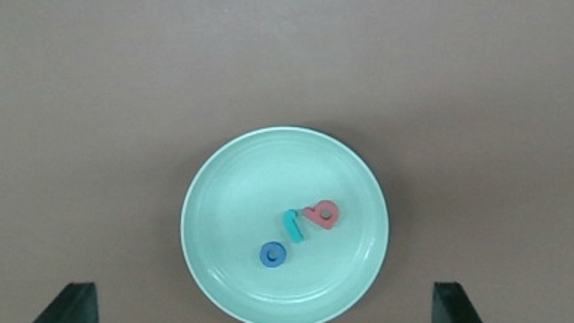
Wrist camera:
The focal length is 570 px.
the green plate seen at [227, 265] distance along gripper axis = 379 mm.
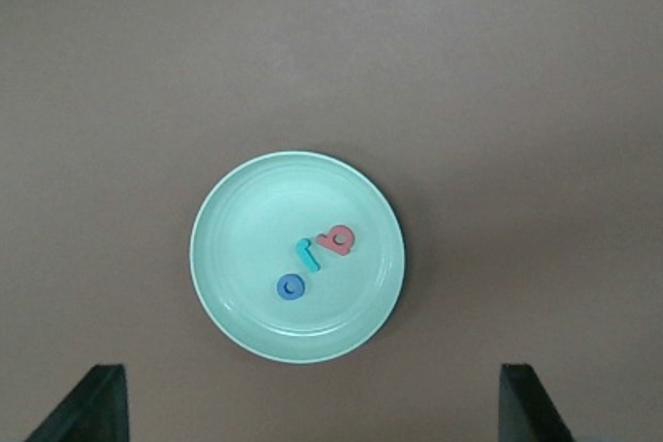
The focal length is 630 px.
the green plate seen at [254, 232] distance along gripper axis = 427 mm.
